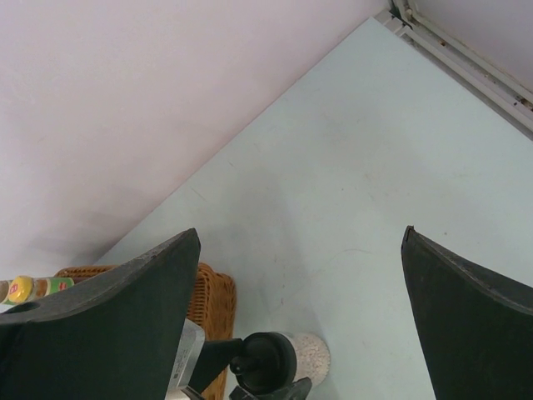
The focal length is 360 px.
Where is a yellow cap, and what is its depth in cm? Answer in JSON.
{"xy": [21, 285], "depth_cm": 45.1}
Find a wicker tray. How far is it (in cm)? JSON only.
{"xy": [212, 303], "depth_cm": 47.0}
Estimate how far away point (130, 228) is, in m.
0.70
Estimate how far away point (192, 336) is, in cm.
24.7
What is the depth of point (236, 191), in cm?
60.2
